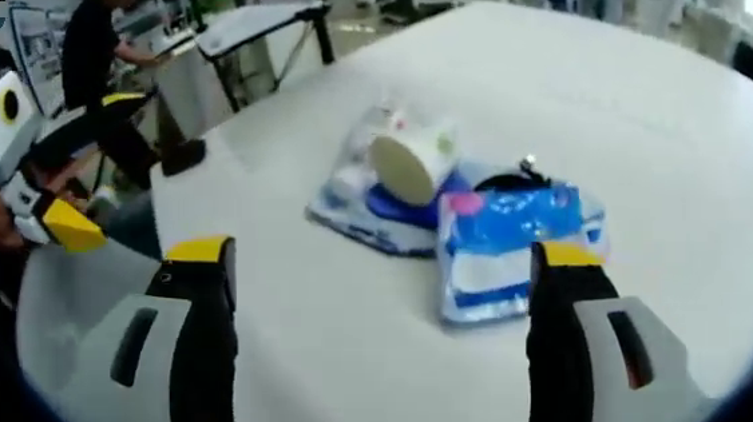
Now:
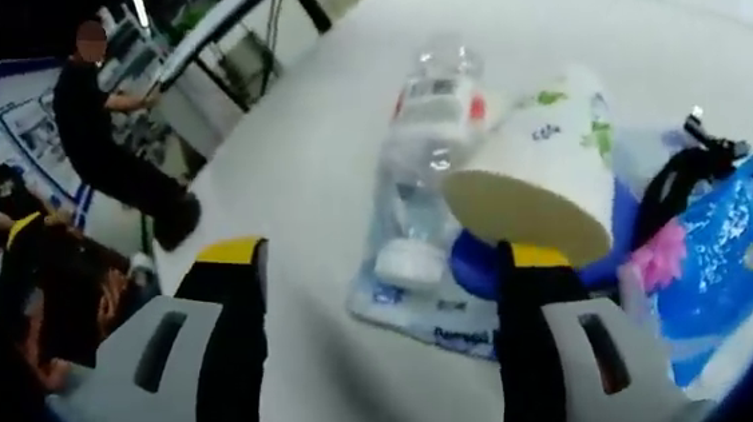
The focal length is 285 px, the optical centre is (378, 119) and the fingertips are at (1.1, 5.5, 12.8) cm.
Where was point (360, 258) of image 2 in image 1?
[319, 190]
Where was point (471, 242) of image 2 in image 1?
[381, 188]
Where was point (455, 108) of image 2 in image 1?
[388, 123]
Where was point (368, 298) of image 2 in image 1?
[319, 204]
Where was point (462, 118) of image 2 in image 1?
[390, 127]
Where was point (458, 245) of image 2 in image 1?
[374, 188]
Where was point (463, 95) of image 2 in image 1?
[394, 119]
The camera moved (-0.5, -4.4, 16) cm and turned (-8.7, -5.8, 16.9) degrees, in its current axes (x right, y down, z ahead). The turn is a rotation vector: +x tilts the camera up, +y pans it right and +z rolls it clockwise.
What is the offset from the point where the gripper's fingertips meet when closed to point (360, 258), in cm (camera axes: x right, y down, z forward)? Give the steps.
Match in image 1: (319, 190)
Lens distortion: small
With the camera's turn undone = (319, 190) rotated by (8.7, 5.8, -16.9) degrees = (365, 155)
Shift in y = 155 - 258 = -103 px
Pixels from centre = 155 - 119 = 36 px
Depth = (focal length * move down - pixels from centre * move ahead) / shift = (285 * (-4.4) - 36 * 16) / (-103) = (-1254 - 576) / (-103) = -1830 / (-103) = 17.8 cm
Right of the camera: about -1.2 cm
Down from the camera: about 9.6 cm
From the fingertips = (right, down, depth) - fingertips = (-1.2, 9.6, 17.8) - (1.1, 5.5, 12.8) = (-2.3, 4.1, 5.0) cm
Between the fingers? no
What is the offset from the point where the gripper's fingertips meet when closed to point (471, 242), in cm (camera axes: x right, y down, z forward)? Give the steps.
Match in image 1: (381, 188)
Lens distortion: too large to triangulate
Estimated depth: about 13.4 cm
Right of the camera: about 4.9 cm
Down from the camera: about 6.5 cm
From the fingertips = (right, down, depth) - fingertips = (4.9, 6.5, 13.4) - (1.1, 5.5, 12.8) = (3.8, 1.0, 0.6) cm
Between the fingers? maybe
